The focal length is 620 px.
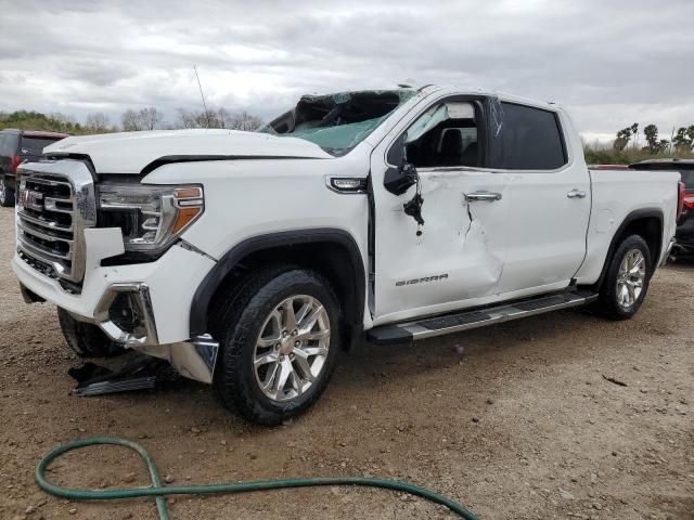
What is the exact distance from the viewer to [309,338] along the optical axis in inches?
136

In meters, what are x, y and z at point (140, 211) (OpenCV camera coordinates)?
(-0.95, -0.22, 2.84)

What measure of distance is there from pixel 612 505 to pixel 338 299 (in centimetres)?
178

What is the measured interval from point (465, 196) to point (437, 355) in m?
1.39

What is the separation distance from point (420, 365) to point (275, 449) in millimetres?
1640

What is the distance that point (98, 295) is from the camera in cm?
285

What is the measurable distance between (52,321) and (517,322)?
4.16 meters

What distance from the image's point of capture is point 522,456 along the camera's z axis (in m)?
3.29

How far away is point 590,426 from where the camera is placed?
371 cm

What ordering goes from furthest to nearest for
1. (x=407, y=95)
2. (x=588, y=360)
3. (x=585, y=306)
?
(x=585, y=306), (x=588, y=360), (x=407, y=95)

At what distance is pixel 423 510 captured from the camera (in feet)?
9.07

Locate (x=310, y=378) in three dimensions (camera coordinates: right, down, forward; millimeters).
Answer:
(-207, 677, 3520)

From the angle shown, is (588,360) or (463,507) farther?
(588,360)

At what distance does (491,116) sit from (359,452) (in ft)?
8.41

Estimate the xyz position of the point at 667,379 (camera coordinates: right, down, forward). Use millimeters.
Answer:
(2374, 888, 4570)

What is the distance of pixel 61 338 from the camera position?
4.73 meters

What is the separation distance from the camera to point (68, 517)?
258 centimetres

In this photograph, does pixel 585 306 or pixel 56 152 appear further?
pixel 585 306

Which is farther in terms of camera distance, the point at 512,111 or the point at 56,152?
the point at 512,111

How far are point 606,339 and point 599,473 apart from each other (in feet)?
8.55

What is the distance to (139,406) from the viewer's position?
3633 mm

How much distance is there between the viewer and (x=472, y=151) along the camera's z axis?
434 centimetres

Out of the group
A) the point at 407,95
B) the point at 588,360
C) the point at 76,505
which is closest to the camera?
the point at 76,505
